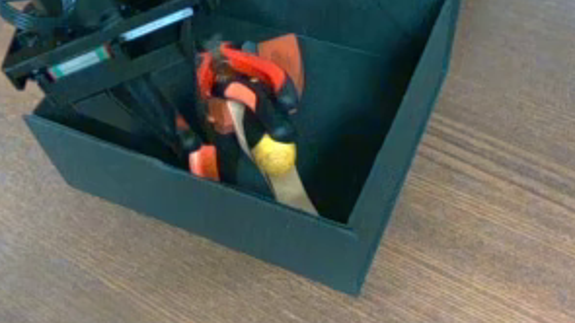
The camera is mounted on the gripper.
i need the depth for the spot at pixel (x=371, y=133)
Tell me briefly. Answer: Roughly 42.3 centimetres.
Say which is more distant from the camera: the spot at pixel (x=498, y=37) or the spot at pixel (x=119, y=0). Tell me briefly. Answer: Farther: the spot at pixel (x=498, y=37)
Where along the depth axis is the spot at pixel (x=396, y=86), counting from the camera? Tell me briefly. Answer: 44.3 centimetres.
